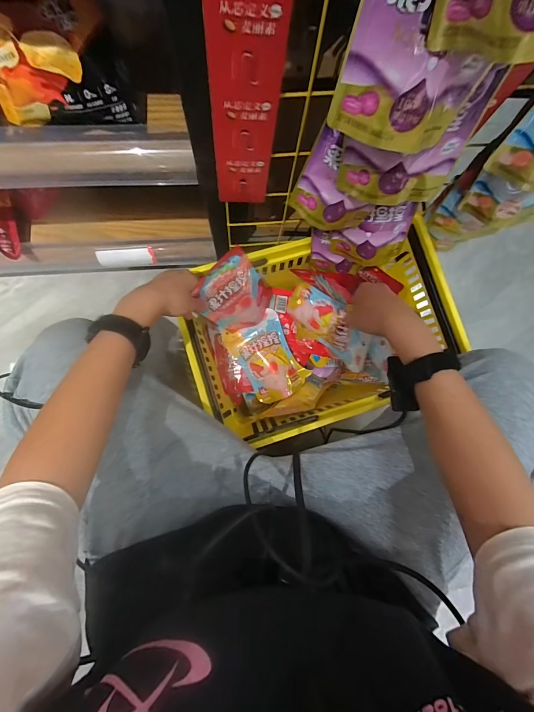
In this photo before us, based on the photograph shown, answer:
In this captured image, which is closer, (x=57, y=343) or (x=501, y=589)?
(x=501, y=589)

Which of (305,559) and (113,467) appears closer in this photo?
(305,559)

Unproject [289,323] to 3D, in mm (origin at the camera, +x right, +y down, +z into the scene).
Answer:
(44, -63, 618)

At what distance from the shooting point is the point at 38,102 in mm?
325

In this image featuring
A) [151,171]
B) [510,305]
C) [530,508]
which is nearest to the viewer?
[530,508]

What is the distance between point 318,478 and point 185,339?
0.273 metres

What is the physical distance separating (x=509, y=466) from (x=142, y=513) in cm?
37.8

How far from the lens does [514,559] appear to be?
24.2 cm

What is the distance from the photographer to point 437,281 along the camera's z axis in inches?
20.74

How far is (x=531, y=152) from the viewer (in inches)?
12.64

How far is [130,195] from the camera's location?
0.661 m

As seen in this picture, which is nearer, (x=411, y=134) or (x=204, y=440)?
(x=411, y=134)

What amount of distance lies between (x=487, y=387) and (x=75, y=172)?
1.874ft

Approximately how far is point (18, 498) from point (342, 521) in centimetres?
32.4

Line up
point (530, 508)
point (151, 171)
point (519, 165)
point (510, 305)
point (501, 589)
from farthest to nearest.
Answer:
point (510, 305), point (151, 171), point (519, 165), point (530, 508), point (501, 589)

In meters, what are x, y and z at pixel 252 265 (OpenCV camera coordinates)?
(-0.023, -0.146, 0.519)

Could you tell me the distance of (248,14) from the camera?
22.2 centimetres

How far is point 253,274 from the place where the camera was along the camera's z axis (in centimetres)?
53.5

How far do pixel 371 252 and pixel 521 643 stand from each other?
414mm

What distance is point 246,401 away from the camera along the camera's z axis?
65.5 centimetres

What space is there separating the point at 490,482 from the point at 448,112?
1.010 ft

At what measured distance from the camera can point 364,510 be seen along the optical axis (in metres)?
0.383

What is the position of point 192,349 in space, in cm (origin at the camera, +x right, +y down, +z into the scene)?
(-11.3, -0.9, 49.1)
